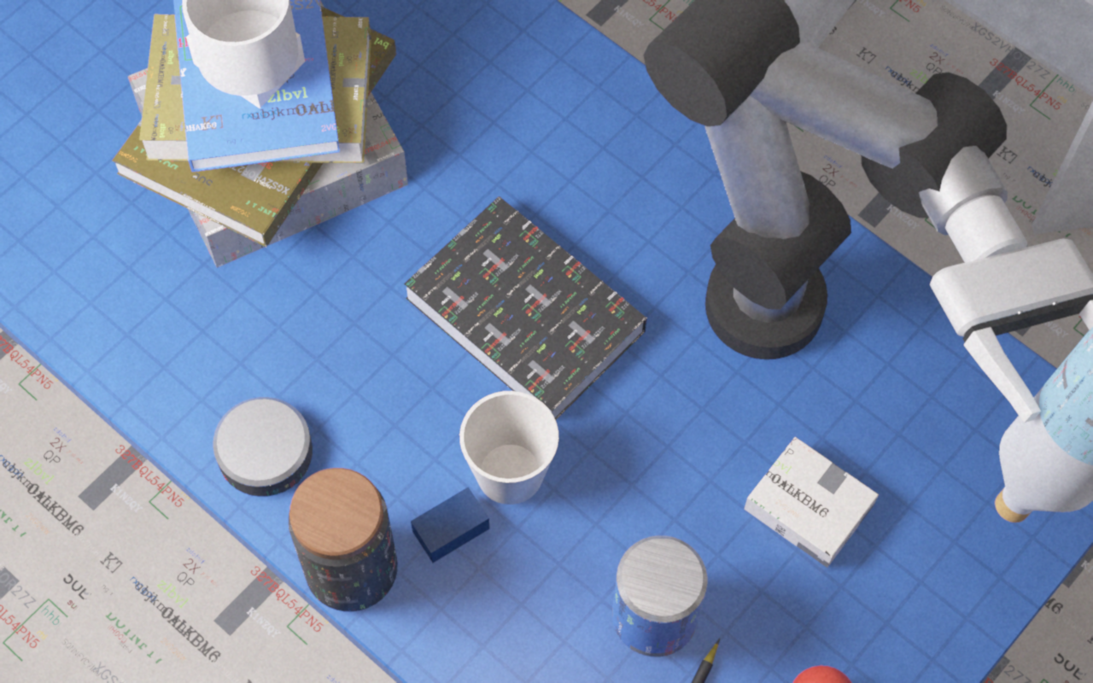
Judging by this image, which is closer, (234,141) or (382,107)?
(234,141)

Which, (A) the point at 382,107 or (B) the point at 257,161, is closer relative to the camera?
(B) the point at 257,161

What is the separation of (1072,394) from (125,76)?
38.35 inches

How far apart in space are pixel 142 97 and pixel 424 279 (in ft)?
1.056

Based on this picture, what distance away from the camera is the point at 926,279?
180.5 centimetres

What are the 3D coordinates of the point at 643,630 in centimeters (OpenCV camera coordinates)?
(8.0, 23.8, 158.3)

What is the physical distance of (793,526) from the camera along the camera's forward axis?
5.473ft

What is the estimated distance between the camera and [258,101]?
1.698 m

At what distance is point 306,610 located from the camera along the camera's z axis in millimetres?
2342

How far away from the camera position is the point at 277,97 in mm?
1715

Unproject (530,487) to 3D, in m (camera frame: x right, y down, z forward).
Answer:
(-0.014, 0.126, 1.662)

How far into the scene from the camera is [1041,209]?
8.284 ft

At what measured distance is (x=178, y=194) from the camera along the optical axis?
174.4 cm

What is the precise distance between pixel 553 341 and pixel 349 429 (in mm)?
201

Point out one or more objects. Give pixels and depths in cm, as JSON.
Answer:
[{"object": "box", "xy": [810, 502], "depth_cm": 167.8}, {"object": "jar", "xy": [343, 539], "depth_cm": 153.5}]

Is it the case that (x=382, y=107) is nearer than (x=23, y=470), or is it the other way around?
(x=382, y=107)

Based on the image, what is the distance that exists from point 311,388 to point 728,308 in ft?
1.271

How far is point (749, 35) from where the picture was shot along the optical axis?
4.826 feet
